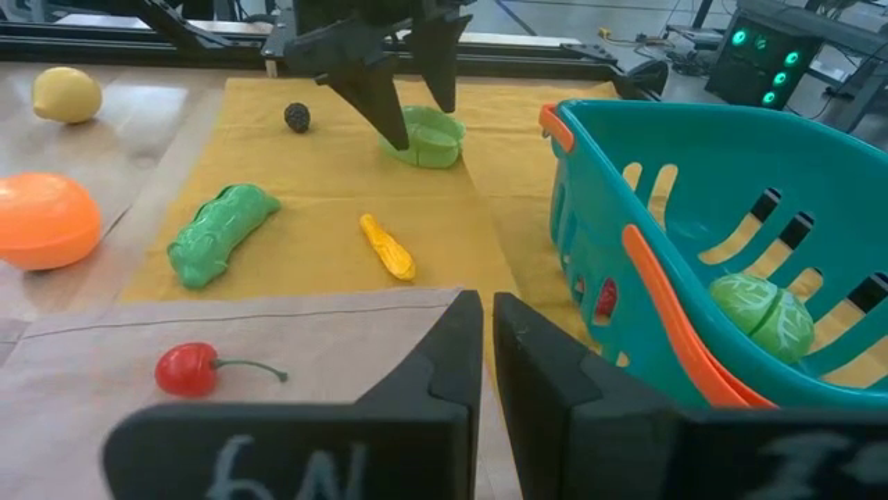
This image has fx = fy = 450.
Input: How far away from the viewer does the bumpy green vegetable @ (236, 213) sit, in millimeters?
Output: Maybe 277 millimeters.
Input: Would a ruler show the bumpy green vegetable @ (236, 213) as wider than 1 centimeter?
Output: yes
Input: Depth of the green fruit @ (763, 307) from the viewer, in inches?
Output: Roughly 9.0 inches from the viewpoint.
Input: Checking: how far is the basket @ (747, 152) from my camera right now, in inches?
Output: Estimated at 11.4 inches.
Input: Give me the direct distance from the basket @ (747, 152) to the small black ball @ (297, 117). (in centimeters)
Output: That's roughly 34.8 centimeters.
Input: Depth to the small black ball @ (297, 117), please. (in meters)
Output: Approximately 0.399 meters.
